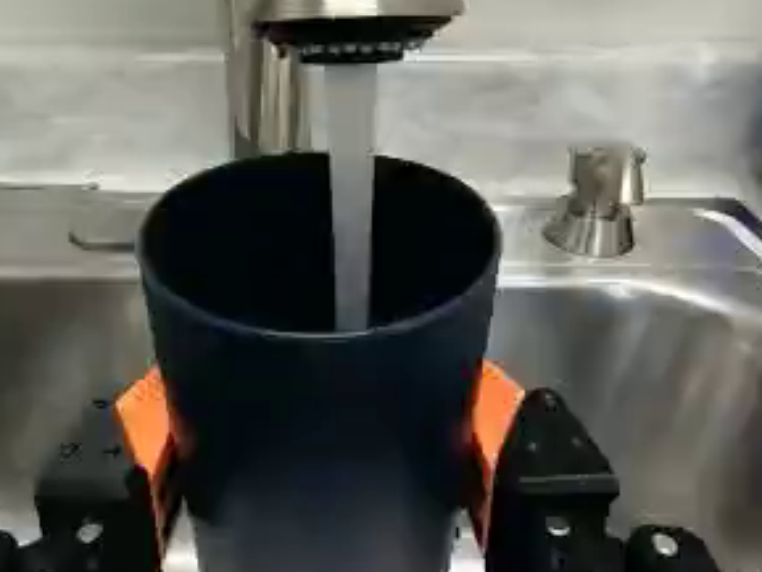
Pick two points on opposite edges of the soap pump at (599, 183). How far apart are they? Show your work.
True size ≈ 6.7 cm
Edges: (585, 256), (608, 143)
Size in pixels = √((608 - 585)² + (256 - 143)²) = 115 px
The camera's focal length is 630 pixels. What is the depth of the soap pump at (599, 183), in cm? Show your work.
Depth = focal length · true size / size in pixels = 630 · 6.7 / 115 = 36.7 cm
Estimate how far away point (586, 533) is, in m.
0.13
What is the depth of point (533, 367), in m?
0.37
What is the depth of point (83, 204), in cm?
43.5
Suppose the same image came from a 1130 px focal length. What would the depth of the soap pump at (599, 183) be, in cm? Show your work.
Depth = focal length · true size / size in pixels = 1130 · 6.7 / 115 = 65.8 cm
